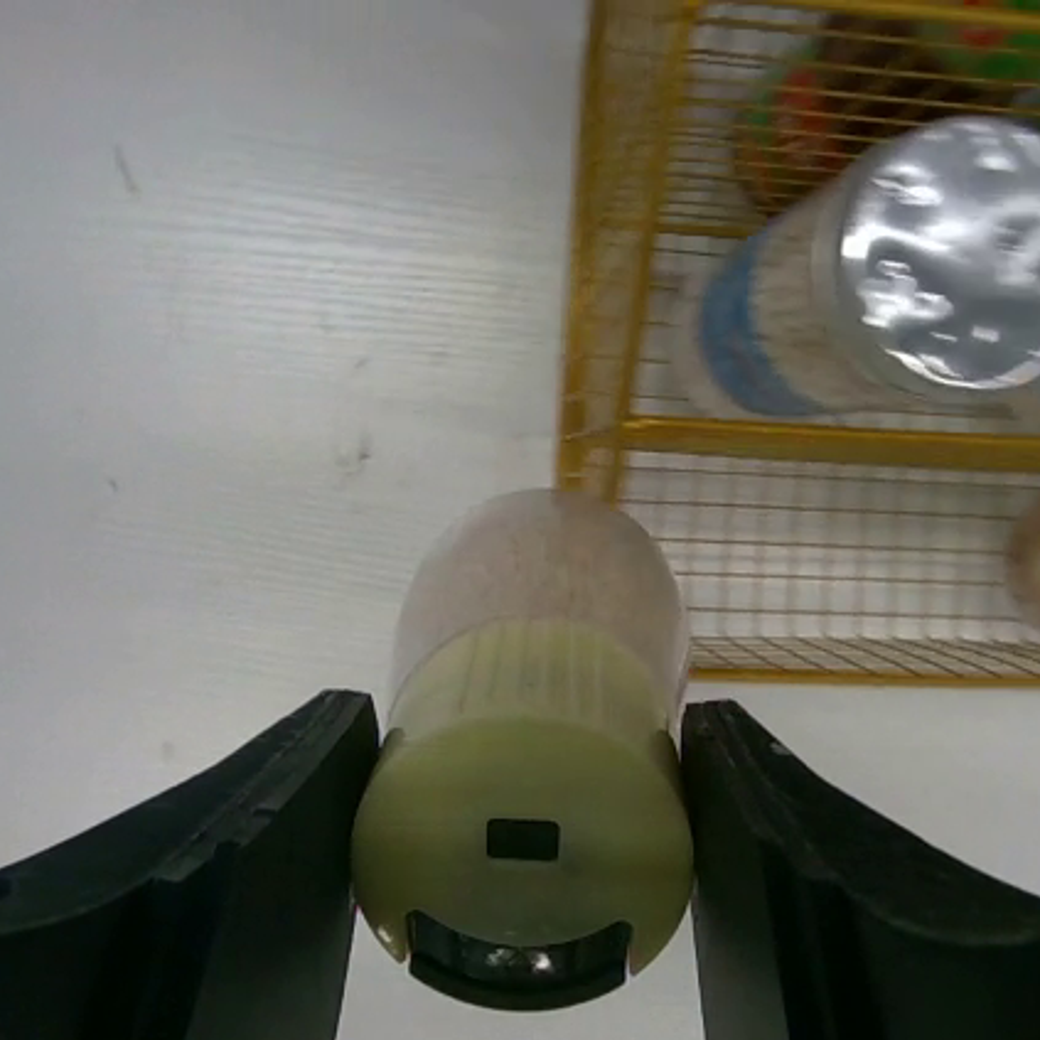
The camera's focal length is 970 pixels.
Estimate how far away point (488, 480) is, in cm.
37.6
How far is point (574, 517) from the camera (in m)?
0.178
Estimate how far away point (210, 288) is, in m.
0.357
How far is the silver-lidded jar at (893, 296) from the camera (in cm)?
20.3
